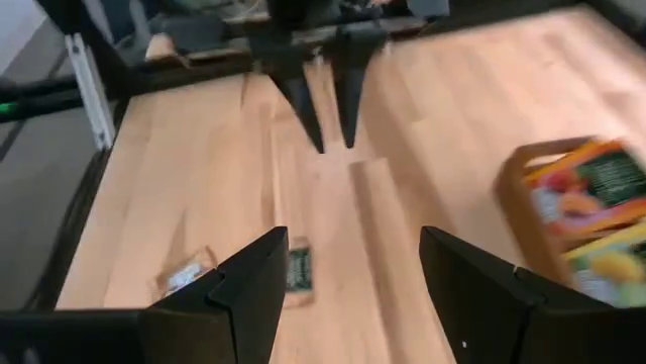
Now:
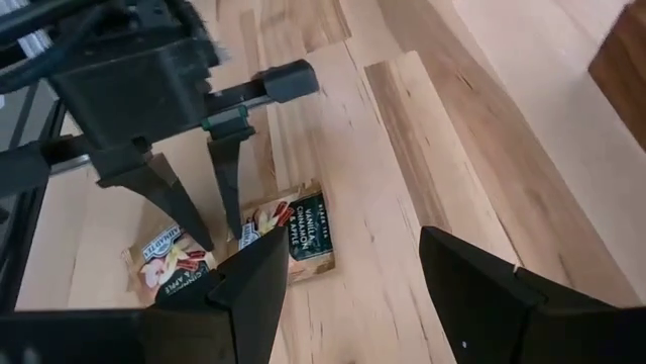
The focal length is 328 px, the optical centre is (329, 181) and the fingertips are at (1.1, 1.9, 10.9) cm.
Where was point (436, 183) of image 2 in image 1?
[387, 255]
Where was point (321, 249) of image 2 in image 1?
[305, 287]
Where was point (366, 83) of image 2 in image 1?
[348, 176]
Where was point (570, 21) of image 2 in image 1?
[486, 150]
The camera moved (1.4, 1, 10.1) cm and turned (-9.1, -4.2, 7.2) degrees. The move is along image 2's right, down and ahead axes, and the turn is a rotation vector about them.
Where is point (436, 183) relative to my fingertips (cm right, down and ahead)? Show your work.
In image 1: (387, 255)
Lens distortion: small
Without the rotation = (387, 255) rotated by (9.1, 4.2, -7.2) degrees = (416, 193)
Disparity in x = 416 - 436 = -20 px
Pixels from centre = 416 - 329 = 87 px
Depth = (focal length · move right - pixels from centre · move ahead) / disparity = (328 · 1.4 - 87 · 10.1) / (-20) = (459.2 - 878.7) / (-20) = -419.5 / (-20) = 21.0 cm
Right of the camera = (x - centre x) · depth / focal length = (436 - 329) · 21.0 / 328 = 6.9 cm
Down from the camera = (y - centre y) · depth / focal length = (183 - 181) · 21.0 / 328 = 0.1 cm
From the fingertips = (right, down, depth) - fingertips = (6.9, 0.1, 21.0) - (1.1, 1.9, 10.9) = (5.8, -1.8, 10.1) cm
Between the fingers? no
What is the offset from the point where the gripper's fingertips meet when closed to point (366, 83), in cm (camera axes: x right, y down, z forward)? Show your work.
In image 1: (348, 176)
Lens distortion: small
Without the rotation = (348, 176) rotated by (9.1, 4.2, -7.2) degrees = (369, 119)
Disparity in y = 119 - 83 = 36 px
Pixels from centre = 119 - 181 = -62 px
Depth = (focal length · move down - pixels from centre · move ahead) / disparity = (328 · 1 - (-62) · 10.1) / 36 = (328 - (-626.2)) / 36 = 954.2 / 36 = 26.5 cm
Right of the camera = (x - centre x) · depth / focal length = (366 - 329) · 26.5 / 328 = 3.0 cm
Down from the camera = (y - centre y) · depth / focal length = (83 - 181) · 26.5 / 328 = -7.9 cm
From the fingertips = (right, down, depth) - fingertips = (3.0, -7.9, 26.5) - (1.1, 1.9, 10.9) = (1.9, -9.8, 15.6) cm
Between the fingers? no
